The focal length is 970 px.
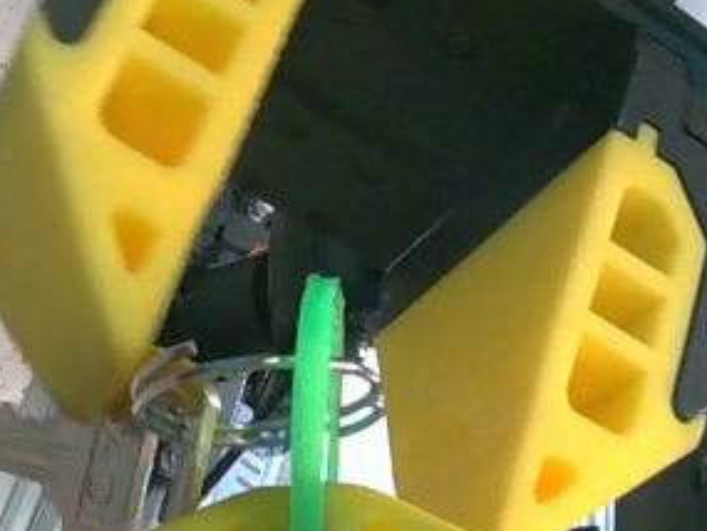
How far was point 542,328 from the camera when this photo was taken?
12.0cm

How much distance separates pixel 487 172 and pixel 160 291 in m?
0.084

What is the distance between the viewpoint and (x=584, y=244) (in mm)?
124

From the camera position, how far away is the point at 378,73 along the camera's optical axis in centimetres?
15.5

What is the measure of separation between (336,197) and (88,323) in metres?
0.085

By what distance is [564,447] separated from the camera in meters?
0.113

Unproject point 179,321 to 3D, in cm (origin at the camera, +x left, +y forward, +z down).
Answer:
(10.1, 55.9, 3.2)

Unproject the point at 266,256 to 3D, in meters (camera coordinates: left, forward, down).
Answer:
(0.047, 0.519, -0.005)

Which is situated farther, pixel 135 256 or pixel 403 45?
pixel 403 45

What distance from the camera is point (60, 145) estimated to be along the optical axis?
0.092 metres

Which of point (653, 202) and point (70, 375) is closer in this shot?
point (70, 375)

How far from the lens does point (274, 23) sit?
0.357 ft

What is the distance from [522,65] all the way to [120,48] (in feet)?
0.240

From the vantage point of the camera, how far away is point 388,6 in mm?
146

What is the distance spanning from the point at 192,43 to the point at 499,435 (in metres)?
0.058

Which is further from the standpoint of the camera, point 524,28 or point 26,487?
point 26,487

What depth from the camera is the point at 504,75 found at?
15.2 centimetres

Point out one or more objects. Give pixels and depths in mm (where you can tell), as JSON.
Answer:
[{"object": "keys", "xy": [55, 462]}, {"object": "tag", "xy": [313, 400], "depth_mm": 85}, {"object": "keyring", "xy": [244, 378]}]
